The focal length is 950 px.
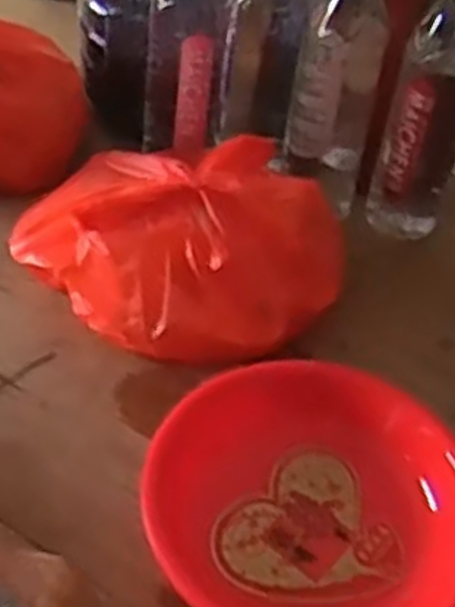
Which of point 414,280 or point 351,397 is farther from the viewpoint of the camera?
point 414,280

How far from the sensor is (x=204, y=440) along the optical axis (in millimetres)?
561

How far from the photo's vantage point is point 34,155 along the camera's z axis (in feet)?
2.369

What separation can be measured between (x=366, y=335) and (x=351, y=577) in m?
0.195

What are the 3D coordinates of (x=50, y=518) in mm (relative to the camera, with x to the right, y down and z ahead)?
(-102, 124, 551)

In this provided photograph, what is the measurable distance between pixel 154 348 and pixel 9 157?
198 mm

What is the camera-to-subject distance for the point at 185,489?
0.542 m

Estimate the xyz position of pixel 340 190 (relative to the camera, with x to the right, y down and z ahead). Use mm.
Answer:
(89, -89, 751)

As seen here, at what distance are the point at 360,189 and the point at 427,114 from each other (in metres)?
0.100

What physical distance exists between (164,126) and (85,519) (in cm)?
32.3

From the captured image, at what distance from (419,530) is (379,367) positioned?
0.498 ft

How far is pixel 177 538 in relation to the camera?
518mm

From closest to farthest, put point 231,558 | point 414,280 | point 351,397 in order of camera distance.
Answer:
1. point 231,558
2. point 351,397
3. point 414,280

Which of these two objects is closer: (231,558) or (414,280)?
(231,558)

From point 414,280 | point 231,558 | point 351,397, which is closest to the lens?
point 231,558

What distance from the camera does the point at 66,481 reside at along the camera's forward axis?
569mm

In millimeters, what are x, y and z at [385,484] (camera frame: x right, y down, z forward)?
(95, 109, 573)

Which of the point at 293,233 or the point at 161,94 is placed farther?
the point at 161,94

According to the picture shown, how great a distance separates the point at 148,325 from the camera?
0.623m

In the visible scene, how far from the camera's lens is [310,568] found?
53.5cm

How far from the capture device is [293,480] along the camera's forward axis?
577mm

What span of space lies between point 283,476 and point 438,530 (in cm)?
9.6

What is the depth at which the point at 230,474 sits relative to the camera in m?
0.567
